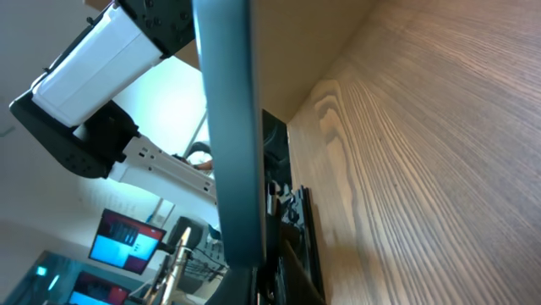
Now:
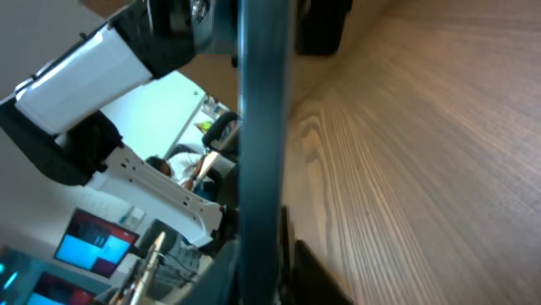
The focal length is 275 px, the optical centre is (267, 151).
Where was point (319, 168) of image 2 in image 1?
[340, 146]
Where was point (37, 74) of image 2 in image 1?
[50, 67]
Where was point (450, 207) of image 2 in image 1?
[488, 167]
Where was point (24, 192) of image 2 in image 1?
[57, 199]
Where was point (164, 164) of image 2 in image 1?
[183, 160]
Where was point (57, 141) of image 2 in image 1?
[75, 133]
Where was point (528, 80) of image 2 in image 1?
out of view
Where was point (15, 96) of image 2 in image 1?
[32, 90]
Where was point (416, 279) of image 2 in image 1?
[455, 246]
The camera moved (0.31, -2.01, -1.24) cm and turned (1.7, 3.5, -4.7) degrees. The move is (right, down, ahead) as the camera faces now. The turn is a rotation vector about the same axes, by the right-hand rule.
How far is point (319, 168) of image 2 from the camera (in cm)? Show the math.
Same point in image 1: (340, 146)
Lens distortion: small
Corrected for the turn = (340, 146) rotated by (-1.7, -3.5, 4.7) degrees = (322, 159)
Disparity in y = 159 − 168 = -9 px, too small to triangulate
Estimated depth ≈ 59.7 cm
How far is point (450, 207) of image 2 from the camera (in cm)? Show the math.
Same point in image 1: (488, 167)
Lens distortion: small
Corrected for the turn = (488, 167) rotated by (-1.7, -3.5, 4.7) degrees = (460, 191)
Disparity in y = 191 − 207 = -16 px
Pixels from centre = 191 − 151 = 40 px
Depth = (focal length × move down − pixels from centre × move ahead) ÷ disparity = (275 × (-2.01) − 40 × (-1.24)) ÷ (-16) = (-552.75 − (-49.6)) ÷ (-16) = -503.15 ÷ (-16) = 31.4 cm
